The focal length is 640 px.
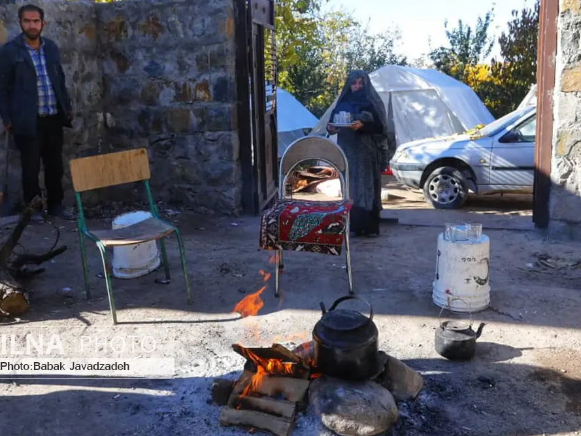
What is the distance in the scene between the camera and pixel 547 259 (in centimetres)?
553

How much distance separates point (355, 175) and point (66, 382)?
11.8 feet

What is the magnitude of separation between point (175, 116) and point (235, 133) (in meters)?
0.72

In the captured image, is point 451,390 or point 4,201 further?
point 4,201

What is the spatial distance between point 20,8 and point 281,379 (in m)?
4.87

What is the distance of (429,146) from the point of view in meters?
8.50

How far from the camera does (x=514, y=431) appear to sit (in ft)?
9.70

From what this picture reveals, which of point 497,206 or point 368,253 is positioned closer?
point 368,253

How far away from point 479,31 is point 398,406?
14907 millimetres

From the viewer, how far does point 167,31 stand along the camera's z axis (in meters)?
7.05

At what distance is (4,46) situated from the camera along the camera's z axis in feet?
20.3

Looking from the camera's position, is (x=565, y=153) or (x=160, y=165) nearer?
(x=565, y=153)

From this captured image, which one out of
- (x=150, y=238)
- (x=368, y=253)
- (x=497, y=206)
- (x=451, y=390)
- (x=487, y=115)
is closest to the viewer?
(x=451, y=390)

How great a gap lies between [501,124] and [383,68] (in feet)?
16.3

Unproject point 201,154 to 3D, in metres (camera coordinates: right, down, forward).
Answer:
(-1.00, -0.72, 7.23)

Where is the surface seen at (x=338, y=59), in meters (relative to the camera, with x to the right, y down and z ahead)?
(1.52, -4.99, 20.09)

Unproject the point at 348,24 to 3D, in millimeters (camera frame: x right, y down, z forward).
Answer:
(1660, -5582, 18466)

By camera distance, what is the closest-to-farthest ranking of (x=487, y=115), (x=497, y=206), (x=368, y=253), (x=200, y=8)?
(x=368, y=253) → (x=200, y=8) → (x=497, y=206) → (x=487, y=115)

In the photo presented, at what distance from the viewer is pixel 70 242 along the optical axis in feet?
19.8

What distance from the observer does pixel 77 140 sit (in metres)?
7.20

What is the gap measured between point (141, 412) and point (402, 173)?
20.3ft

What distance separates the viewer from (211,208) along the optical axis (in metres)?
7.32

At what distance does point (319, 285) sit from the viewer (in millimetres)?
4914
